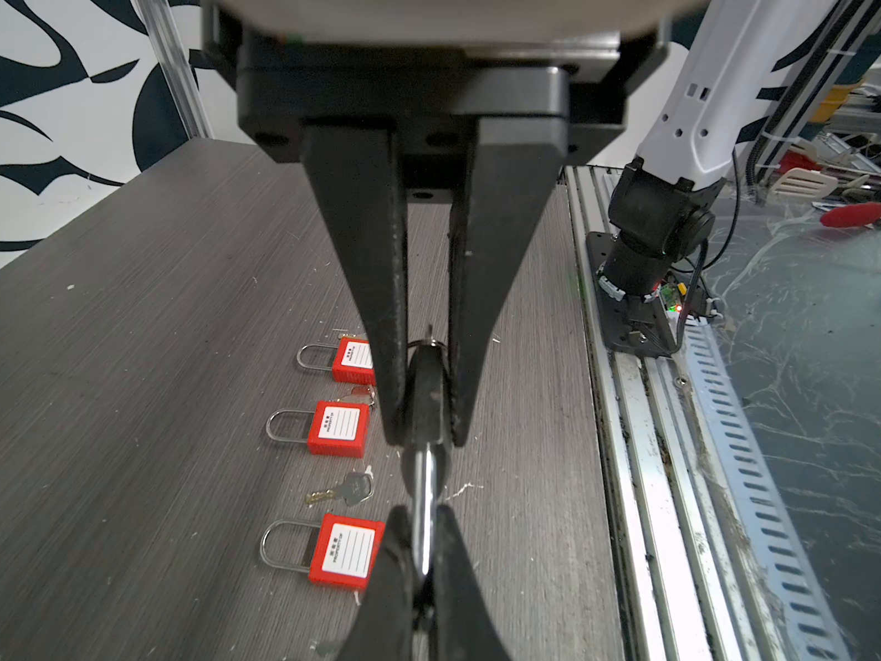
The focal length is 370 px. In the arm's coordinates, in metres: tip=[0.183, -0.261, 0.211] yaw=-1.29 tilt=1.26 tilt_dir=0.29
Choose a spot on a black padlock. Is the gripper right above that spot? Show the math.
Black padlock: pixel (428, 392)
Where the gripper would land: (415, 532)
Error right in the picture ≈ 0.004 m
Error up in the picture ≈ 0.024 m
Picture right, in the arm's axes = (cos(yaw), sin(yaw)) = (cos(-1.29), sin(-1.29)) = (0.277, -0.961)
Picture up, in the arm's axes = (-sin(yaw), cos(yaw)) = (0.961, 0.277)
Move = error right × picture right + error up × picture up = 0.004 × (0.277, -0.961) + 0.024 × (0.961, 0.277) = (0.024, 0.003) m
Goal = tip + move = (0.183, -0.261) + (0.024, 0.003) = (0.207, -0.258) m
Length of the move = √(0.024² + 0.003²) = 0.024 m
Lined up (within 0.02 m)? 0.024 ≥ 0.02, so no
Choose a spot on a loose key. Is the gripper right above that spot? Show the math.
Loose key: pixel (347, 488)
Where the gripper would land: (415, 532)
Error right in the picture ≈ -0.055 m
Error up in the picture ≈ 0.091 m
Picture right, in the arm's axes = (cos(yaw), sin(yaw)) = (cos(-1.29), sin(-1.29)) = (0.277, -0.961)
Picture up, in the arm's axes = (-sin(yaw), cos(yaw)) = (0.961, 0.277)
Move = error right × picture right + error up × picture up = -0.055 × (0.277, -0.961) + 0.091 × (0.961, 0.277) = (0.072, 0.078) m
Goal = tip + move = (0.183, -0.261) + (0.072, 0.078) = (0.255, -0.183) m
Length of the move = √(0.072² + 0.078²) = 0.106 m
Lined up (within 0.02 m)? 0.106 ≥ 0.02, so no
